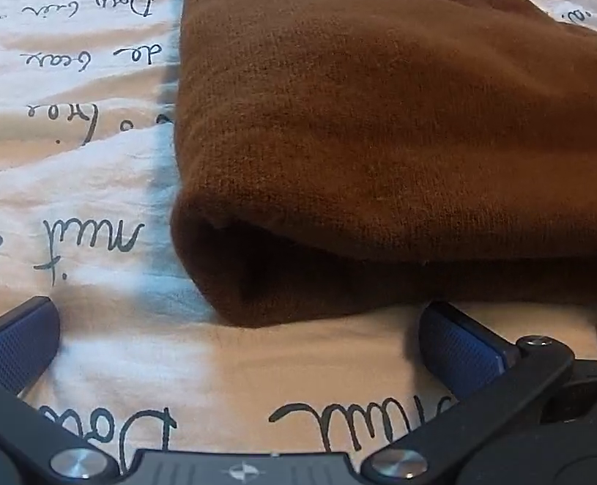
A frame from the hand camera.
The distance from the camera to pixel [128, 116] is 20.0 cm.
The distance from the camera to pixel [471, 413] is 7.7 cm.
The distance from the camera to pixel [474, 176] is 14.6 cm.
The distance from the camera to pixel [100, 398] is 11.8 cm.
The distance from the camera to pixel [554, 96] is 17.1 cm.
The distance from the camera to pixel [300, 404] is 12.5 cm.
